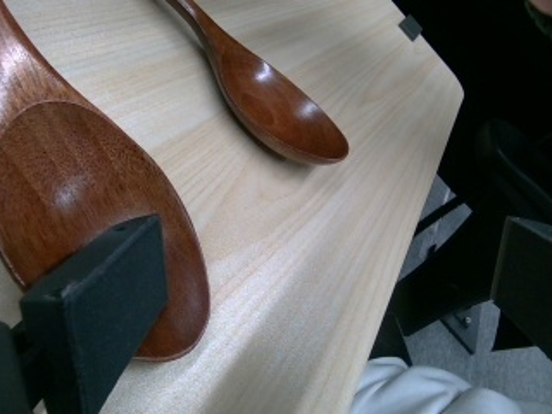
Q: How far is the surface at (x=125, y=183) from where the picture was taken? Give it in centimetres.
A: Looks like 8.6 cm.
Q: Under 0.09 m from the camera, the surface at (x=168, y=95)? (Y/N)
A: N
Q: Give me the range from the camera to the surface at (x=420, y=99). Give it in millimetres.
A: Roughly 283 mm from the viewpoint.
